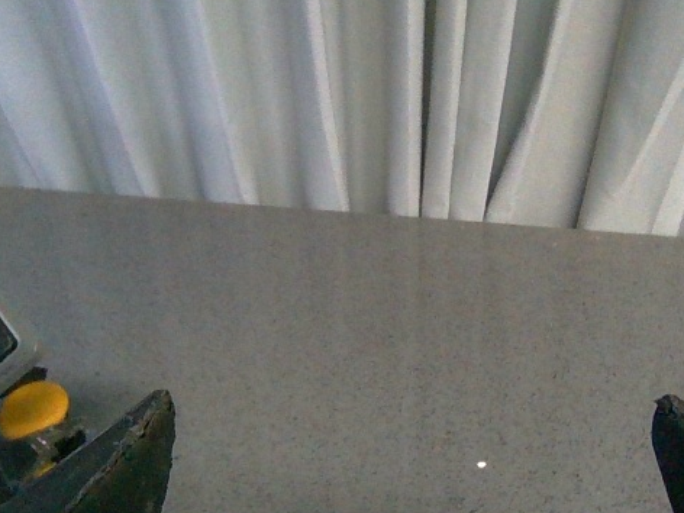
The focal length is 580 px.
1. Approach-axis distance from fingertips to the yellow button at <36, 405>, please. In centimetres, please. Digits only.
17.3
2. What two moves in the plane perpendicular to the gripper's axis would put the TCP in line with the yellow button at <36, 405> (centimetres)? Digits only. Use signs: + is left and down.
19.9, 15.7
